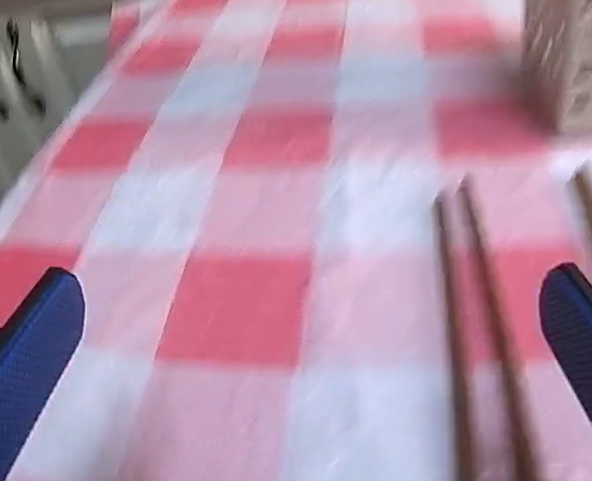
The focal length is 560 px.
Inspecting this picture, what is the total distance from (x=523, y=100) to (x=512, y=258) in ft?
0.405

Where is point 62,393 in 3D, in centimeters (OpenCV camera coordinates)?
(-9.1, 6.4, 20.3)

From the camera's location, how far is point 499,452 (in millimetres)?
164

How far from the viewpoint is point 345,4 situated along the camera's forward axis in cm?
43.2

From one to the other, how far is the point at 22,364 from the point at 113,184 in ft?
0.723

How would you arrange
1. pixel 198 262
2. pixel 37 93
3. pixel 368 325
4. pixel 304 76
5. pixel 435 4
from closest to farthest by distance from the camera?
pixel 368 325
pixel 198 262
pixel 304 76
pixel 435 4
pixel 37 93

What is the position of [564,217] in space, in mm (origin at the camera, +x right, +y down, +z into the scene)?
(119, -6, 229)

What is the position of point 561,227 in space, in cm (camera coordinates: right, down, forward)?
(11.5, -0.2, 22.5)

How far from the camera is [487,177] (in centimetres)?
25.5

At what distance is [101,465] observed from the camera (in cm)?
18.0

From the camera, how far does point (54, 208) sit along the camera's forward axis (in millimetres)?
288

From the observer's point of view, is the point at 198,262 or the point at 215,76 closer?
the point at 198,262

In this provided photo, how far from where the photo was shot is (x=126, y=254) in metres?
0.255

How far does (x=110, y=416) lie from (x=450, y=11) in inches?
14.53

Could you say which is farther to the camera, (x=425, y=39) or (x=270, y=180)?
(x=425, y=39)

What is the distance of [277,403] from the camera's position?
0.629 feet

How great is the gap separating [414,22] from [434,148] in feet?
0.537

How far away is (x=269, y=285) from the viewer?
0.231 meters

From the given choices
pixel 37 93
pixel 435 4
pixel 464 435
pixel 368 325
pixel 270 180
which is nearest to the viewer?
pixel 464 435

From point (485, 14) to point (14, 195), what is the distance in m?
0.357

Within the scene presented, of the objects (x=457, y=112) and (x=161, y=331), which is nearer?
(x=161, y=331)

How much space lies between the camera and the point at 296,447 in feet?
0.586

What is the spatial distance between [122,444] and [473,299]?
0.141 m
